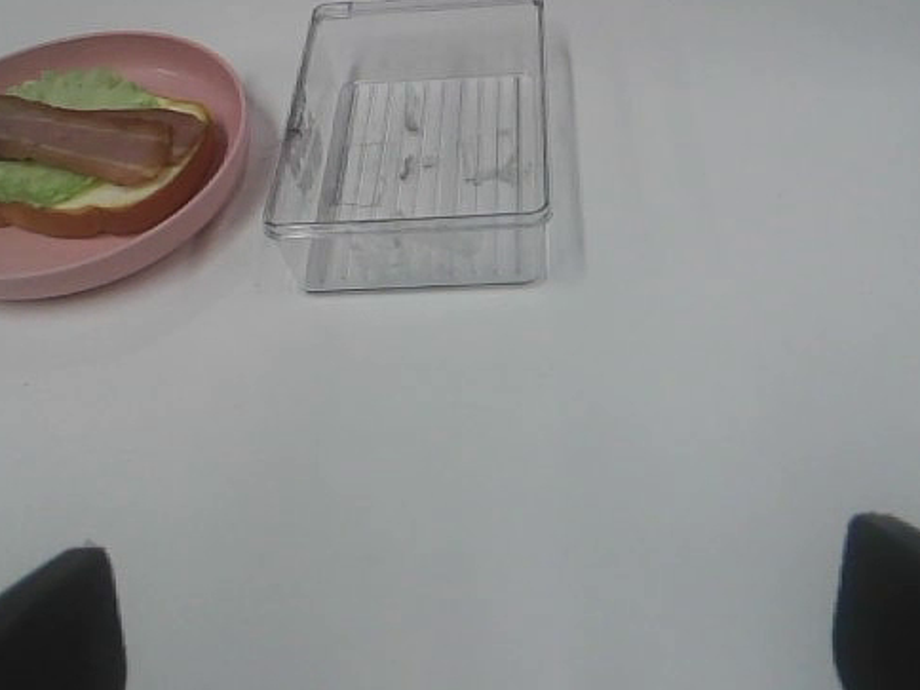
how much further does the gripper need to advance to be level with the bread slice
(in centimeters) -> about 38.2 cm
Tell me the sideways distance I'd have to cover to line up with the bread slice. (in centimeters) -> 17.3 cm left
